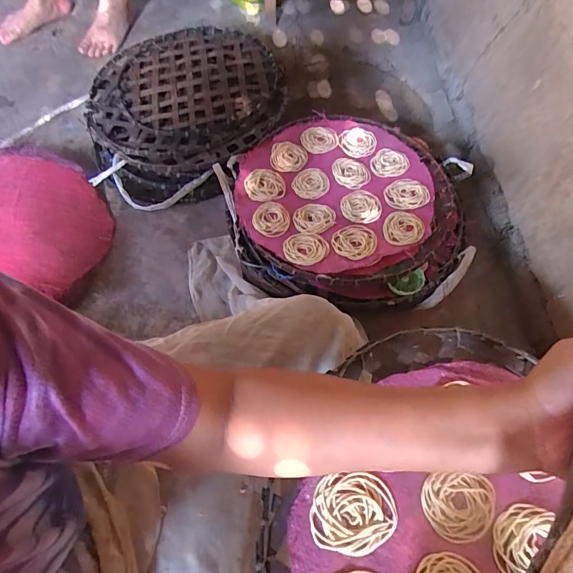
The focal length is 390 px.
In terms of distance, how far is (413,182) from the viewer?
71.2 cm

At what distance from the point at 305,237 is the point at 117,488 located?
1.422 feet

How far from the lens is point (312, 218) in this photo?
2.194 ft

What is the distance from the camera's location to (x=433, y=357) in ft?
1.430

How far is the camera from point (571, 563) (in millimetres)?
185

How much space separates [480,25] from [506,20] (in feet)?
0.375

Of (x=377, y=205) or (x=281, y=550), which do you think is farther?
(x=377, y=205)

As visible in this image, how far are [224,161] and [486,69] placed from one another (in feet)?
2.043

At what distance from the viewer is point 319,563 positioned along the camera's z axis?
1.092ft

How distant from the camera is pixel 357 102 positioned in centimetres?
105.3

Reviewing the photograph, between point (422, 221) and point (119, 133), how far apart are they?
0.639 meters

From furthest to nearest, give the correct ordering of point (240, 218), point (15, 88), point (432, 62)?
point (432, 62) → point (15, 88) → point (240, 218)

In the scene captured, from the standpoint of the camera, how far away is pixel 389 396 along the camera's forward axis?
28.9 cm

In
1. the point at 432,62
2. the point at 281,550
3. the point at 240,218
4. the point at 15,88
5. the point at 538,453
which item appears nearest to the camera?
the point at 538,453

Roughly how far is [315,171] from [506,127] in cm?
41.9

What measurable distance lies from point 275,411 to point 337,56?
1054 millimetres

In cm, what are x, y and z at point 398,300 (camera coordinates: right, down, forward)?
(18.4, 2.4, 63.9)

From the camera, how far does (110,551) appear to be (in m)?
0.354

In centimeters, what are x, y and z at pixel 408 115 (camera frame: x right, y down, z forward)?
(31.5, -44.3, 100.4)

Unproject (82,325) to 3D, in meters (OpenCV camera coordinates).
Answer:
(-0.124, 0.024, 0.235)

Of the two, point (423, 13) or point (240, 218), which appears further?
point (423, 13)

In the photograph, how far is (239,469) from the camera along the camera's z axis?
0.307m

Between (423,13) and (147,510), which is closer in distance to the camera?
(147,510)
